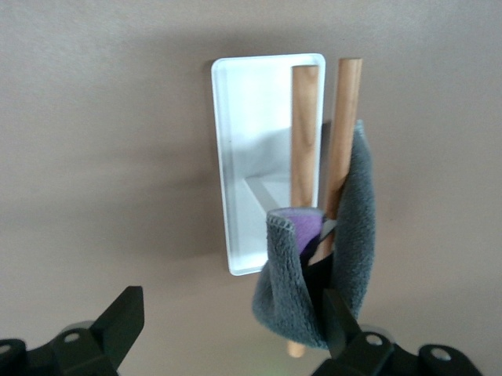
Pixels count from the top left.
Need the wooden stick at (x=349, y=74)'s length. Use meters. 0.118 m
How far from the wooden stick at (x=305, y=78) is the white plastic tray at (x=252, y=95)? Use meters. 0.131 m
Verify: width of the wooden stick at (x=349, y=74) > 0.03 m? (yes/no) No
